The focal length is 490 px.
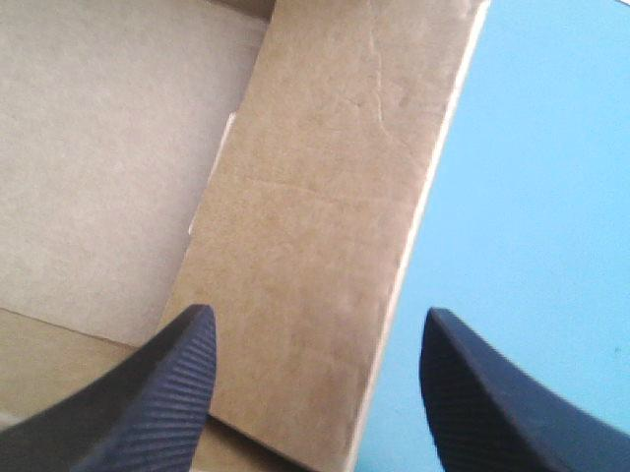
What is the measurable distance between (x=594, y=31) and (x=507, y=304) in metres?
0.182

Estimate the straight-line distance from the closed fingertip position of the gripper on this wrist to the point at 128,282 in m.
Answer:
0.150

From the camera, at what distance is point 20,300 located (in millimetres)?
232

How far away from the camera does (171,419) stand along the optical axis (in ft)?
0.295

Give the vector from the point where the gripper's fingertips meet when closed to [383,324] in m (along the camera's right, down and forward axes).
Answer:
(0.019, 0.001, 0.024)

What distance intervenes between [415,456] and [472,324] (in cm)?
7.3

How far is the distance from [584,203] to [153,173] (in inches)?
9.56

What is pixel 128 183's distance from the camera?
0.251 metres

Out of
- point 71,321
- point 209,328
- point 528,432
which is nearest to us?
point 528,432

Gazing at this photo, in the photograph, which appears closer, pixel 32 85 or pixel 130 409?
pixel 130 409

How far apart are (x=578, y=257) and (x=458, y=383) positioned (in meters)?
0.219

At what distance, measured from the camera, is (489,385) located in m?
0.084

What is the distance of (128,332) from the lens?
0.236m

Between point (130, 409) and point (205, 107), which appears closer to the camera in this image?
point (130, 409)

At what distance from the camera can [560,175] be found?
0.941 ft

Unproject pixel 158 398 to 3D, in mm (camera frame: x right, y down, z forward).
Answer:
(-26, 31, 83)

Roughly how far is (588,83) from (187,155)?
0.798 feet

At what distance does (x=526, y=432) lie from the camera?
7.0 centimetres

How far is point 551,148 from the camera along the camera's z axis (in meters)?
0.289

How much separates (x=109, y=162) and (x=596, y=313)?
0.275m

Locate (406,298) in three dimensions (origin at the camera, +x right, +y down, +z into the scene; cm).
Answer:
(4.9, 4.6, 26.1)

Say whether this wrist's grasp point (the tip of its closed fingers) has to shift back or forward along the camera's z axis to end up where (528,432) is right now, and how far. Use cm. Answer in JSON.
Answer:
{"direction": "back", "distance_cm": 5.2}

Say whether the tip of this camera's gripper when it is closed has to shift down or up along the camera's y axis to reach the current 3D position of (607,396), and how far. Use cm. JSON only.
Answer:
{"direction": "down", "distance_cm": 6.7}

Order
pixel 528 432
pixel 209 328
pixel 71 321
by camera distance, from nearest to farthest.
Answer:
pixel 528 432, pixel 209 328, pixel 71 321

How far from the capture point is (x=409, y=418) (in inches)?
9.82

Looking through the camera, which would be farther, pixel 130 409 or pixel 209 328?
pixel 209 328

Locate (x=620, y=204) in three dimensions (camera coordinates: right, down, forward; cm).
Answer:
(18.0, -0.5, 28.8)
